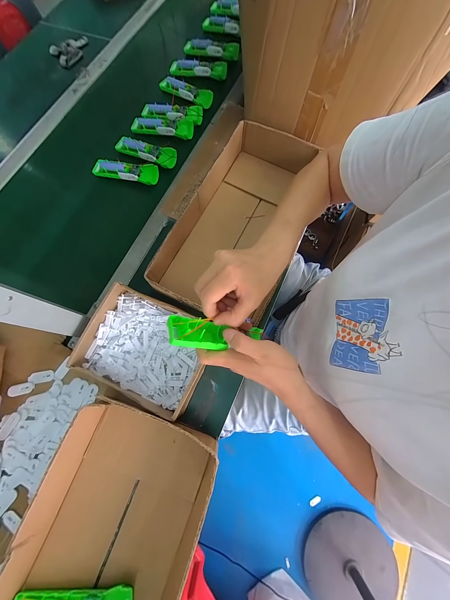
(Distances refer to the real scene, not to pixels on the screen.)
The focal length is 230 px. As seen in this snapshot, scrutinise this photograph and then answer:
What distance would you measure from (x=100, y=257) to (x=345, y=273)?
0.836 meters

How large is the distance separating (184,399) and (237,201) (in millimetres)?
428

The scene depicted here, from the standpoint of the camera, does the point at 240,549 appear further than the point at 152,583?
Yes

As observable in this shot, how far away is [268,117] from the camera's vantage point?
0.511m

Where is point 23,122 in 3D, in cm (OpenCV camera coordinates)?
(-55.7, -48.9, 62.4)

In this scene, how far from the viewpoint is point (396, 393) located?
222mm

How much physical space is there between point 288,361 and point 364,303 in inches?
4.46

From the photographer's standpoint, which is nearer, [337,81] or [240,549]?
[337,81]

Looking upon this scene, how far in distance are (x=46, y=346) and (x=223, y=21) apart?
96.6 cm

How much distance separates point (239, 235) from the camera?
0.505 meters

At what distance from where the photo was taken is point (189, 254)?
0.472 metres

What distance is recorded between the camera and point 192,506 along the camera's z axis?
0.371 meters

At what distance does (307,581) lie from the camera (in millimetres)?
866

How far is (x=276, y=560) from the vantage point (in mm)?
875

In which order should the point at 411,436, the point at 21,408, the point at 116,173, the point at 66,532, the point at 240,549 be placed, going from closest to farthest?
the point at 411,436 → the point at 66,532 → the point at 21,408 → the point at 116,173 → the point at 240,549

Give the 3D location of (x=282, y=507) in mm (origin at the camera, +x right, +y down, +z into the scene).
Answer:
(244, 880, 953)

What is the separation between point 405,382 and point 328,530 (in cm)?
115.8

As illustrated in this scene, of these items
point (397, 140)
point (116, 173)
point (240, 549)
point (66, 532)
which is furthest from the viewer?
point (240, 549)

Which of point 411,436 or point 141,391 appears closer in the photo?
point 411,436

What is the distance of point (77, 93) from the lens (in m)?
0.613

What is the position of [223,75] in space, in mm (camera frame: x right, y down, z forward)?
(-5, -616, 626)

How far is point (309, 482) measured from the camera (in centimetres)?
98.9

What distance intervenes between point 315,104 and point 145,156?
0.386 m
